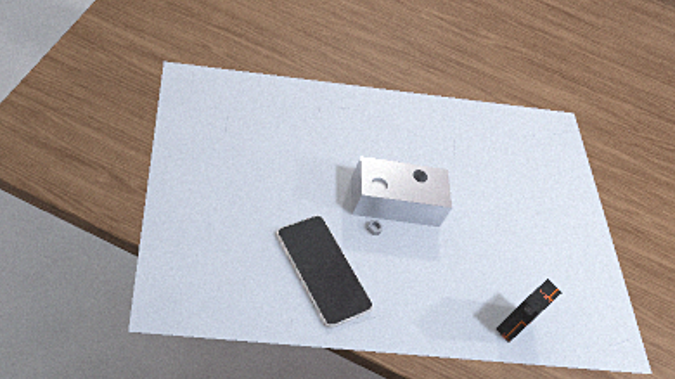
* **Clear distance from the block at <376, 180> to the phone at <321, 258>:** 46 mm
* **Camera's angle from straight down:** 36°
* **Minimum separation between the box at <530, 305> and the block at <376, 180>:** 153 mm
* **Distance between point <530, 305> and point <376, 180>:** 261 mm
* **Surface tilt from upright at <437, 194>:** 90°
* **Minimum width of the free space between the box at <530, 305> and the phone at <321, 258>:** 170 mm
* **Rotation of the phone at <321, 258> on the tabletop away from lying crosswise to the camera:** 61°
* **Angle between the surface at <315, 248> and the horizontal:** 0°
